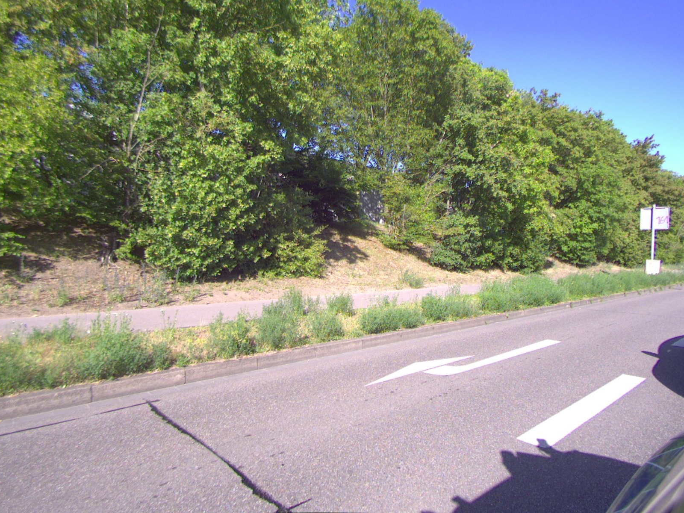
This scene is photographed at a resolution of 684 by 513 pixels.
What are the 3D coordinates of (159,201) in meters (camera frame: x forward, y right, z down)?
(9.90, -4.37, -1.26)

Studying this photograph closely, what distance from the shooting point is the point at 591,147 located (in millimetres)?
30339

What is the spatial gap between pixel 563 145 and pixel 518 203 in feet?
38.8

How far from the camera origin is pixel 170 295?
917cm

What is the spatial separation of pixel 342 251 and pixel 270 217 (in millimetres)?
3985

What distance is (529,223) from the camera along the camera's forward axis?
854 inches

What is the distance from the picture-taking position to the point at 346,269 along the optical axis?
14634 millimetres

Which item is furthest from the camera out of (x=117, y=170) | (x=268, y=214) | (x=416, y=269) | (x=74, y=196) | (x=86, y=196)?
(x=416, y=269)

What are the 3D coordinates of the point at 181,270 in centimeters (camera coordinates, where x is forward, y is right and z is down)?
(1016, -392, 32)

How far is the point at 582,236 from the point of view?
91.7 ft

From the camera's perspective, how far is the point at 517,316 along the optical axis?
10825 mm

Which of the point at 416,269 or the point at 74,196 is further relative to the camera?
the point at 416,269

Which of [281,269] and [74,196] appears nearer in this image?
[74,196]

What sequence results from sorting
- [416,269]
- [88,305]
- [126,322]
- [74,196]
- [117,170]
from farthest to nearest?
[416,269]
[117,170]
[74,196]
[88,305]
[126,322]

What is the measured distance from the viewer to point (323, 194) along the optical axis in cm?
1708

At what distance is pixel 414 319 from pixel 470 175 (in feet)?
38.3

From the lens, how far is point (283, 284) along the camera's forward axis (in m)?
11.8

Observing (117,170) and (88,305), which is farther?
(117,170)

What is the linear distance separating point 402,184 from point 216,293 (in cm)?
1410

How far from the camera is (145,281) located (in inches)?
365

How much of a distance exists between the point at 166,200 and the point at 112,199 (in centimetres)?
275

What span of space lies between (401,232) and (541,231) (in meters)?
7.98

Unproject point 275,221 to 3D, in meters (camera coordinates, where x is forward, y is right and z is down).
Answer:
(13.02, -2.05, -1.03)
